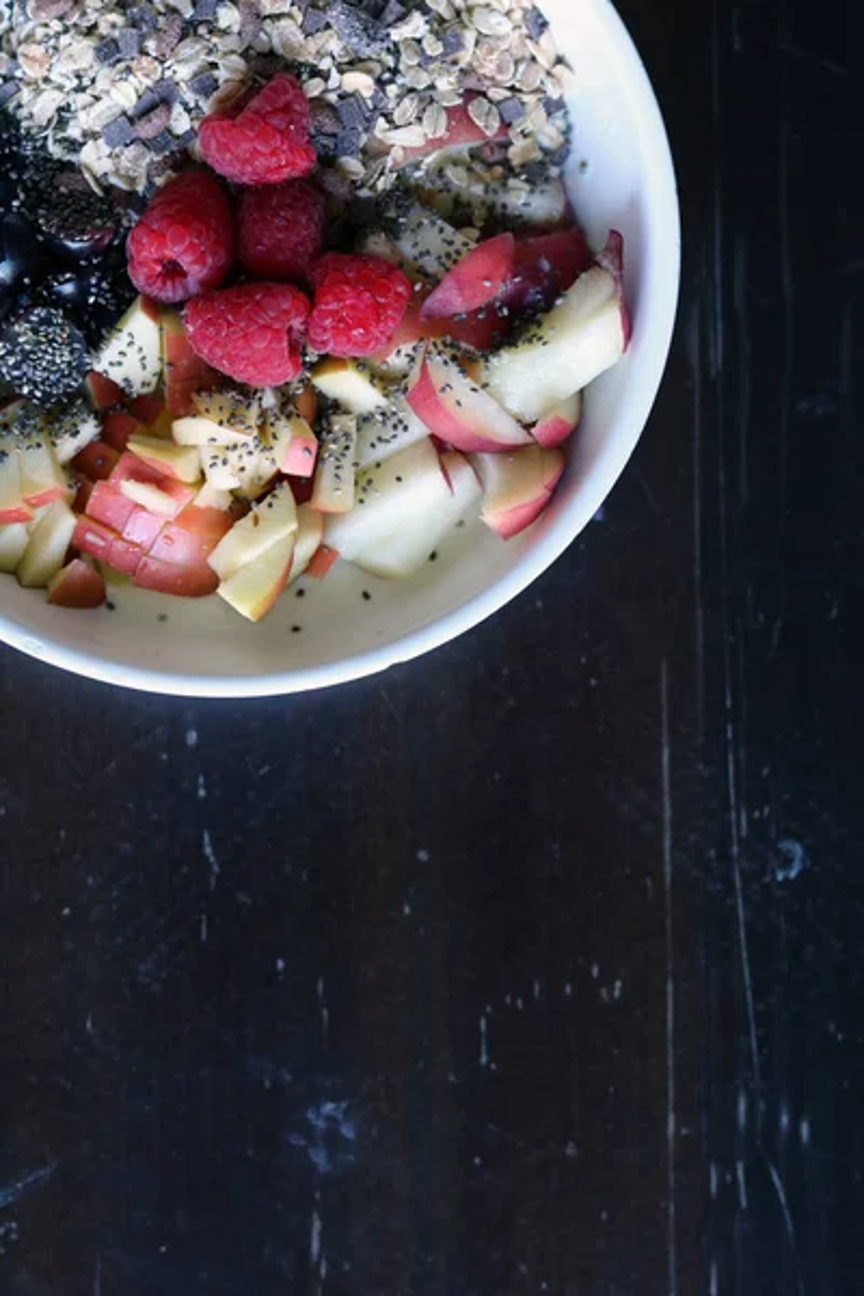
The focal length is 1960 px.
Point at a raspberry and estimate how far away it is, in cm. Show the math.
Pixel: (182, 240)
Edges: (156, 299), (210, 176)
Apparent size = √((210 − 156)² + (299 − 176)²) = 134 px
Actual size ≈ 2.2 cm
Distance from the camera = focal length × actual size / apparent size = 1960 × 2.2 / 134 = 32.2 cm
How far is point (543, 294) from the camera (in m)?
0.34
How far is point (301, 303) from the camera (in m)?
0.32
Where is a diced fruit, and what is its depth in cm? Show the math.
Pixel: (562, 348)
Edges: (502, 402), (621, 292)
Apparent size = √((621 − 502)² + (402 − 292)²) = 162 px
Actual size ≈ 2.7 cm
Distance from the camera = focal length × actual size / apparent size = 1960 × 2.7 / 162 = 32.7 cm
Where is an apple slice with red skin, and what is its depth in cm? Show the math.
Pixel: (459, 405)
Edges: (417, 368), (510, 448)
Apparent size = √((510 − 417)² + (448 − 368)²) = 123 px
Actual size ≈ 2.1 cm
Distance from the camera = focal length × actual size / apparent size = 1960 × 2.1 / 123 = 33.5 cm
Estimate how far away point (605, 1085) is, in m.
0.38
